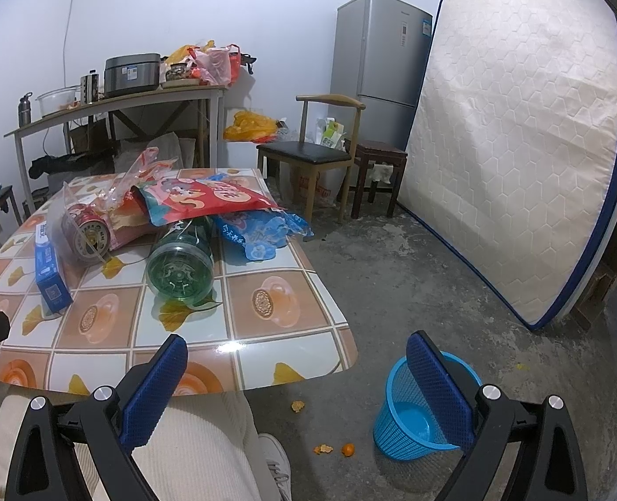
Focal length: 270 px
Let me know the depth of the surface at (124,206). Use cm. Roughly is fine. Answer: 32 cm
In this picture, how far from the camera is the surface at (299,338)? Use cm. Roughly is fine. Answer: 24 cm
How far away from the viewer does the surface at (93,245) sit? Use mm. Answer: 274 mm
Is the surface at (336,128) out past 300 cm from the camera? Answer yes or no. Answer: no
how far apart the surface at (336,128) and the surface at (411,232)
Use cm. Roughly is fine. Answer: 96 cm
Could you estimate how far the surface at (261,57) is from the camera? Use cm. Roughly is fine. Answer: 184 cm
